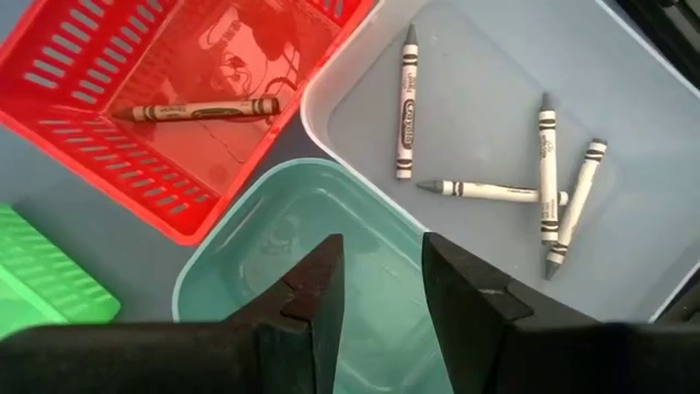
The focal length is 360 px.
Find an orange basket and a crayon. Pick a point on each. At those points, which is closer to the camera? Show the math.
Orange basket: at (101, 56), depth ≈ 18.1 cm
Crayon: at (598, 143), depth ≈ 21.0 cm
Compare the depths: 18.1 < 21.0
Closer: orange basket
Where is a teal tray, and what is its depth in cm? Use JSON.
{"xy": [307, 203], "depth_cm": 21.0}
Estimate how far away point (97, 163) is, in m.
0.16
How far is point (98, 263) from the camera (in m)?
0.21
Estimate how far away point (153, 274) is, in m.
0.21
